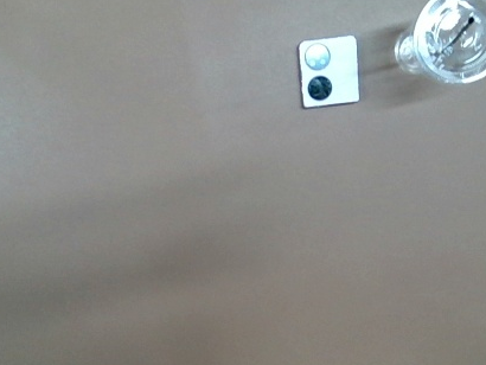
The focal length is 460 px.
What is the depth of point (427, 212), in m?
0.655
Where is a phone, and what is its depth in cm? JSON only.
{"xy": [328, 72], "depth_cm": 61.6}
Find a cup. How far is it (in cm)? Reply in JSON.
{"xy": [462, 32], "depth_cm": 46.0}
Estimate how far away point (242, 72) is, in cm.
62.3
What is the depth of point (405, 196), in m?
0.651
